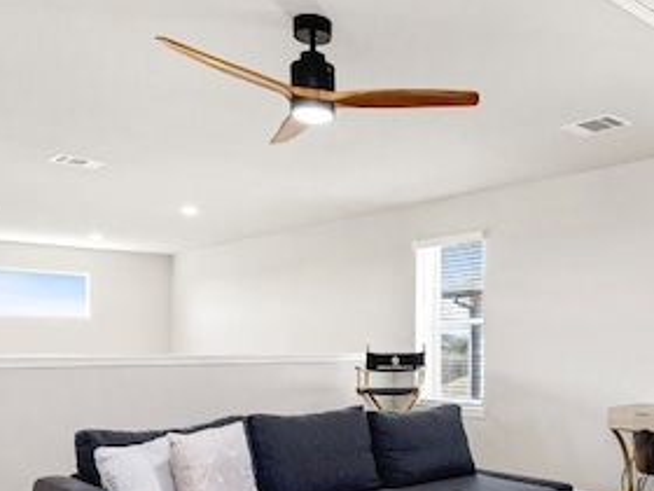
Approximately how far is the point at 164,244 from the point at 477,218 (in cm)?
488

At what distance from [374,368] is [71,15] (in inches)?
140

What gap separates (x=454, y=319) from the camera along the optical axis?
6439 millimetres

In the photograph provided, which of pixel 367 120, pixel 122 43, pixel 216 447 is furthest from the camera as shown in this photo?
pixel 367 120

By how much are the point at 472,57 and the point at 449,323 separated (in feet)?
11.3

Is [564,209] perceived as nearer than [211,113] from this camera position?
No

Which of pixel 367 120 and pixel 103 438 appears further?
pixel 367 120

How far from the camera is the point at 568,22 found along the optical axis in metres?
3.00

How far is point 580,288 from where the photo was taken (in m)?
5.26

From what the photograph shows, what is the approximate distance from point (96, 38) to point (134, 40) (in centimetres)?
15

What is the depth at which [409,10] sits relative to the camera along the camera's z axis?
304 cm

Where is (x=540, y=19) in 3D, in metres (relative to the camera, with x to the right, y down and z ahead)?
(0.87, -0.91, 3.01)

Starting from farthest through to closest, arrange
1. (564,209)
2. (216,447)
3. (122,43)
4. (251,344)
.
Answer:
1. (251,344)
2. (564,209)
3. (122,43)
4. (216,447)

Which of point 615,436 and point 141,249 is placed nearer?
point 615,436

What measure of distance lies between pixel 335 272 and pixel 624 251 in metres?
3.41

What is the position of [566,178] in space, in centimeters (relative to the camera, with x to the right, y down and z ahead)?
(181, -51, 547)

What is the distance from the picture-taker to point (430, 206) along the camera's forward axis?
6.67 meters

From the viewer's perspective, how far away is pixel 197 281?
1016 cm

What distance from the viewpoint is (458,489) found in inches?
137

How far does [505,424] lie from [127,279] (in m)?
6.28

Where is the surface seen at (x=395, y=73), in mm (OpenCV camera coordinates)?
(353, -815, 3706)

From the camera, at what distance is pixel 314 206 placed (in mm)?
7121

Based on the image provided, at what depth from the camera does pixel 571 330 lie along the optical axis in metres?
5.28
